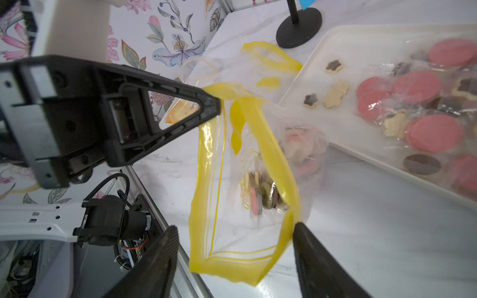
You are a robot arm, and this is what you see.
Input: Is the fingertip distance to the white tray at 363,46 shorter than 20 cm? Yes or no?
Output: No.
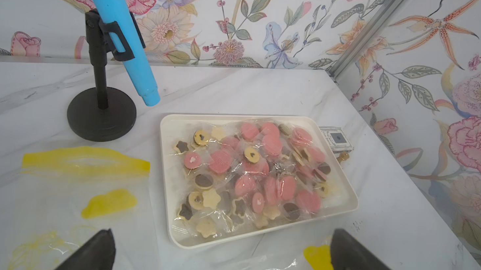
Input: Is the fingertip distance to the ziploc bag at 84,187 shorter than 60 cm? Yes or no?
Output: Yes.
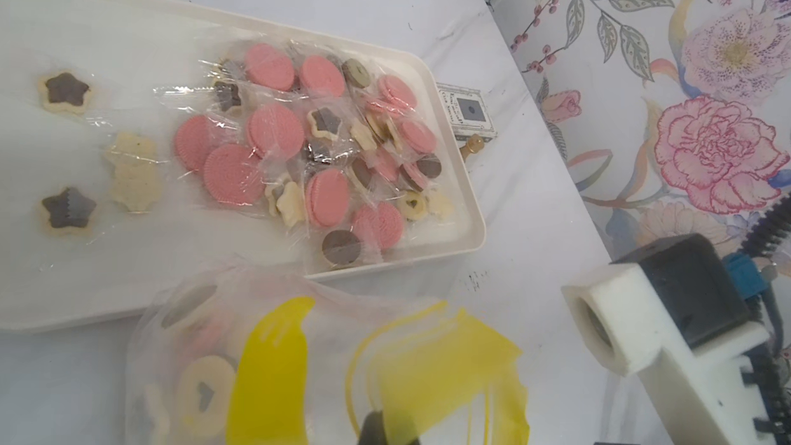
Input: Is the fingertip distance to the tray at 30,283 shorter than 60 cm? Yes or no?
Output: Yes.
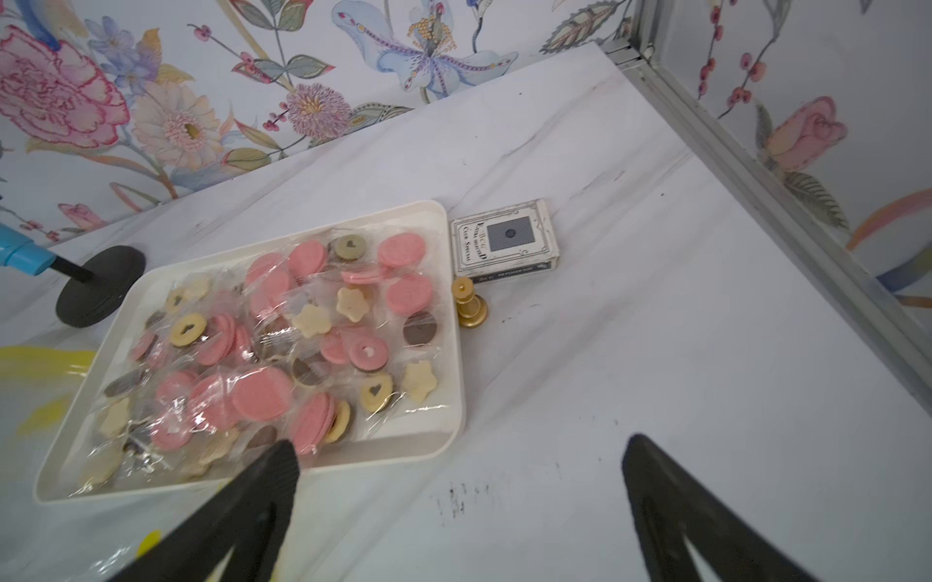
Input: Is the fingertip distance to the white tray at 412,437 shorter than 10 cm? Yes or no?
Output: No.
